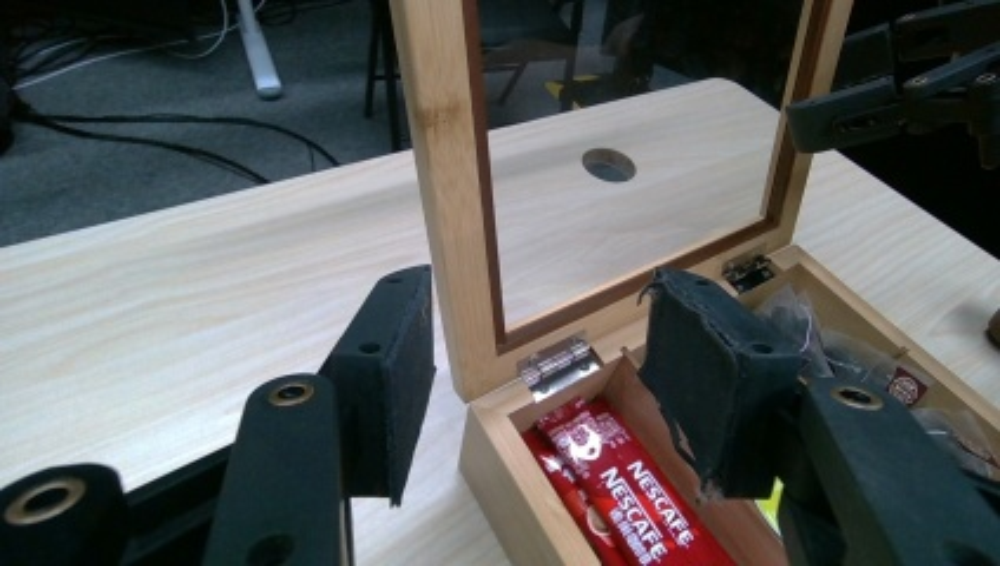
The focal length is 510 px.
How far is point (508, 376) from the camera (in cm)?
22.6
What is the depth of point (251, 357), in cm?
30.0
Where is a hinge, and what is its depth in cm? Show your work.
Position in the image: (564, 362)
Opposite edges: (548, 347), (567, 385)
Span in pixels = √((567 - 548)² + (385 - 347)²) = 42 px
Real span ≈ 1.9 cm
Depth = focal length × real span / span in pixels = 510 × 1.9 / 42 = 23.1 cm
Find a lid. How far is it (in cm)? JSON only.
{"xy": [536, 222], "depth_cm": 21.1}
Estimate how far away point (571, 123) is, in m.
0.201
